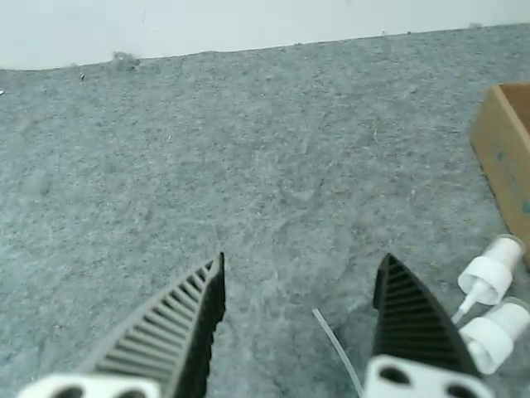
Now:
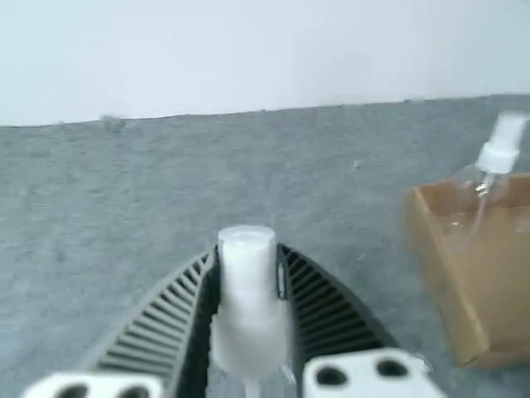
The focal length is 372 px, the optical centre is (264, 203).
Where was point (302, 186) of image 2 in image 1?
[348, 112]
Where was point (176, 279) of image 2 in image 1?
on the gripper
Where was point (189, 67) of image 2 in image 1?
out of view
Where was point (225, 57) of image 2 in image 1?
out of view
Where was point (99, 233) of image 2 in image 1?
[103, 164]
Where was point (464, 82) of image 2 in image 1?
out of view
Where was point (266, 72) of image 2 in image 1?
out of view
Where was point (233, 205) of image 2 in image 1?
[263, 132]
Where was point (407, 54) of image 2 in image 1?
out of view
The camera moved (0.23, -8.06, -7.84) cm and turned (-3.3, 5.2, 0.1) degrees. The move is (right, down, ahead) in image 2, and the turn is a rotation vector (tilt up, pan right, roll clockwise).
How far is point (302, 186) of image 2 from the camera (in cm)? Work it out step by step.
In image 1: (348, 112)
Lens distortion: small
Corrected for the turn = (348, 112) rotated by (3.3, -5.2, -0.1) degrees = (314, 90)
Disparity in y = 90 − 186 = -96 px
Pixels from centre = 90 − 203 = -113 px
Depth = (focal length × move down − pixels from centre × move ahead) / disparity = (372 × (-8.06) − (-113) × (-7.84)) / (-96) = (-2998.32 − 885.92) / (-96) = -3884.24 / (-96) = 40.5 cm
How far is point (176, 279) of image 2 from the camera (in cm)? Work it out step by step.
In image 1: it moves with the camera, so can't triangulate
Estimated depth ≈ 10.9 cm
